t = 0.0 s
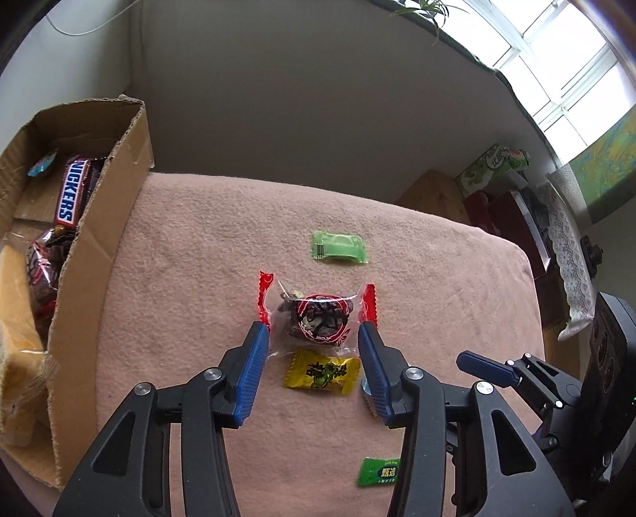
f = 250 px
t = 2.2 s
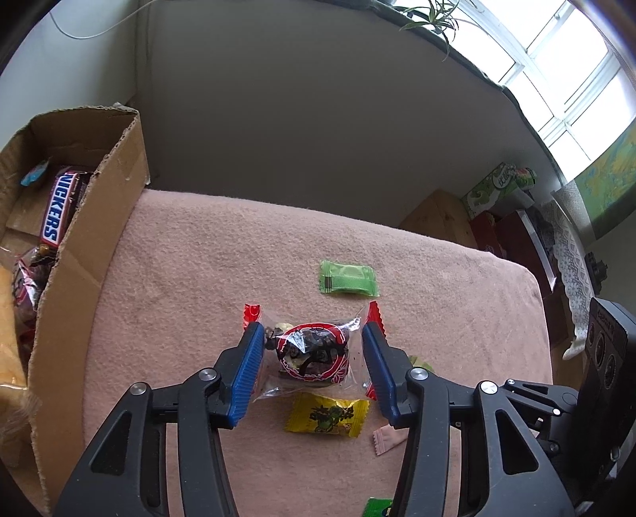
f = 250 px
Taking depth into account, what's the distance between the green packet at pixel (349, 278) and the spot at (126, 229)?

17 cm

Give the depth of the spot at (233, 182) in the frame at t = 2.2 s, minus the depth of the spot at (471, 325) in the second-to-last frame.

49 cm

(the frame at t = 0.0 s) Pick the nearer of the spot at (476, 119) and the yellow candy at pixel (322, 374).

The yellow candy at pixel (322, 374)

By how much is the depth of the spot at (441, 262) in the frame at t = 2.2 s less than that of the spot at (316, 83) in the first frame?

23 cm

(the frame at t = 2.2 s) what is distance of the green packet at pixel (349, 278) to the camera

18 cm

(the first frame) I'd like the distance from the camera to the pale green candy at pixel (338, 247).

19 cm

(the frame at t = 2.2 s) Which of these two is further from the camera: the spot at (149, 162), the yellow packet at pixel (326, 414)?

The spot at (149, 162)

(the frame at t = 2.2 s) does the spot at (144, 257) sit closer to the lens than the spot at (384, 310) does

Yes

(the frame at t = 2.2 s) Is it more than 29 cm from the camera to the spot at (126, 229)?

No

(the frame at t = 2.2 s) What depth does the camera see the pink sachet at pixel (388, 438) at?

14 cm

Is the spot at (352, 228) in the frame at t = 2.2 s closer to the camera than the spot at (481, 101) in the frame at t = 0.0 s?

Yes

